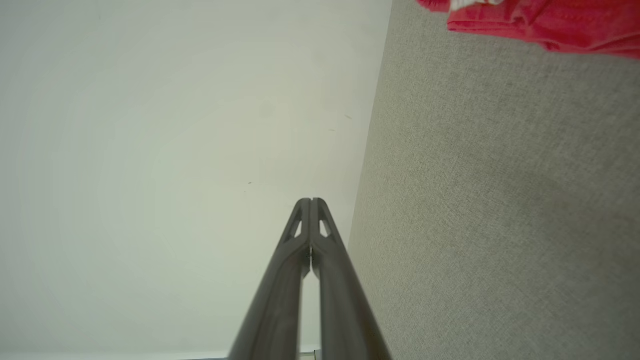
Tell me the distance between the camera and point <68, 78>. [m]

Point <68, 78> sits about 0.445m away.

Would you say point <389, 255> is behind point <349, 37>, depth-wise, from the camera's view? Answer yes or no.

No

depth from camera for point <327, 162>
[m]

The camera is 0.605m from point <327, 162>.

depth of point <93, 53>
[m]

0.432m from the camera.

the depth at point <257, 186>? [m]

Approximately 0.612m.

